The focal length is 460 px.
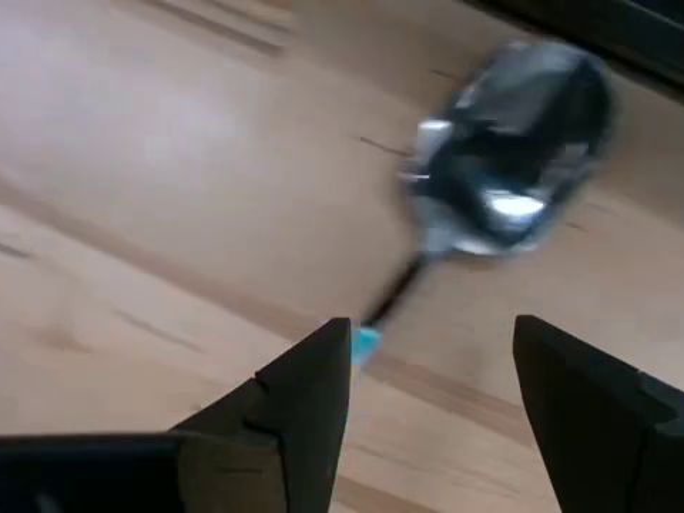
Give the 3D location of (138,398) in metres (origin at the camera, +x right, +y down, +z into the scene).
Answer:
(-0.061, 0.043, 0.147)

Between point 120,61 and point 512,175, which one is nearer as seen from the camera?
point 512,175

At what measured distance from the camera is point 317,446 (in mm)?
75

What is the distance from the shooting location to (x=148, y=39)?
0.120 metres

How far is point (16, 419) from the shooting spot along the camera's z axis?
0.518ft

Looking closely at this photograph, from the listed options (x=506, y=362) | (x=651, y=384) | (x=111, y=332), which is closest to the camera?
(x=651, y=384)

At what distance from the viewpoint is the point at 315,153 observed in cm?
11.8

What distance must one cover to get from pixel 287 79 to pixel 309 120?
11mm

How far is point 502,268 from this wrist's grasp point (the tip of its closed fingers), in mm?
26

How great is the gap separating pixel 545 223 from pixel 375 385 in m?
0.064

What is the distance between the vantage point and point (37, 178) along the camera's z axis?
135 mm

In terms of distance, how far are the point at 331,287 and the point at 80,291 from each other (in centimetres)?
7.4

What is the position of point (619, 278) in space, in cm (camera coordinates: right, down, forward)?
(7.1, 0.6, 11.1)

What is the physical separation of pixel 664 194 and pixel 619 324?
35mm

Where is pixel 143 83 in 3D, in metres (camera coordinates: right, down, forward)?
(-0.050, -0.044, 0.123)

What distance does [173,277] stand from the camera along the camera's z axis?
13.5cm

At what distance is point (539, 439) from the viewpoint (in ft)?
0.288

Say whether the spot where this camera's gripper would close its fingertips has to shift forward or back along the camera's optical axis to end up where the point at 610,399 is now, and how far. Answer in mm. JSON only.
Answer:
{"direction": "back", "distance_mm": 45}

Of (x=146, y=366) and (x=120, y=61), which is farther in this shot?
(x=146, y=366)

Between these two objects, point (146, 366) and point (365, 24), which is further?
point (146, 366)

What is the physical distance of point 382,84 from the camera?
0.365 feet

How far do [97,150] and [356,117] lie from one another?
7.0 cm

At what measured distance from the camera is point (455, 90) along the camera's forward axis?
10.8cm

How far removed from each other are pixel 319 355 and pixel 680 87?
0.100 m

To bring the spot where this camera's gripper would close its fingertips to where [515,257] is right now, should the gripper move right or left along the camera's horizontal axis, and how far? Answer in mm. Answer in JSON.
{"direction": "right", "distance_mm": 22}

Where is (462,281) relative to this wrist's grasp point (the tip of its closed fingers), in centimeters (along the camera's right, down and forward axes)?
(0.9, -1.2, 1.1)

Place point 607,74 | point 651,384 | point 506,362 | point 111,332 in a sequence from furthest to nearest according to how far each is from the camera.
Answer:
1. point 111,332
2. point 506,362
3. point 607,74
4. point 651,384
